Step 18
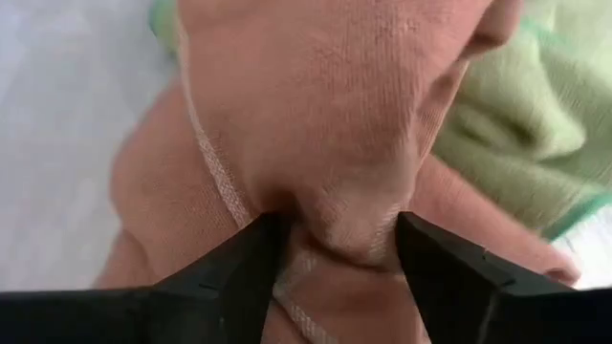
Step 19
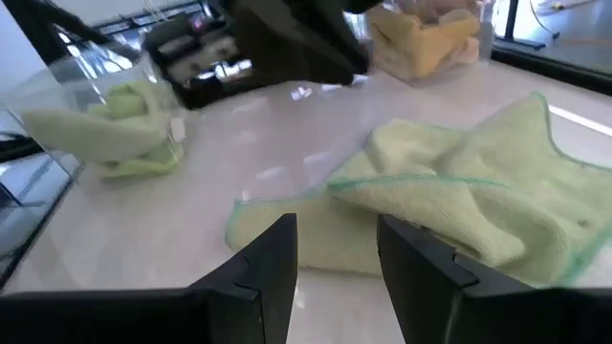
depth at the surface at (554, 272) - 21.5 cm
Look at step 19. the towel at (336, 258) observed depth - 26.3 cm
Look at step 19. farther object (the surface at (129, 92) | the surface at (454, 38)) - the surface at (454, 38)
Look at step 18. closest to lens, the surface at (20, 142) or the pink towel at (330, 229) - the pink towel at (330, 229)
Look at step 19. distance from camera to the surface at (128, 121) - 39.8 cm
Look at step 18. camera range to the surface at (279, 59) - 9.9 cm
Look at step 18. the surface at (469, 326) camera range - 6.7 cm
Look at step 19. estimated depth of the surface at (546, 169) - 30.6 cm
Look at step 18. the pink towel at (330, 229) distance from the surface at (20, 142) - 14.6 cm
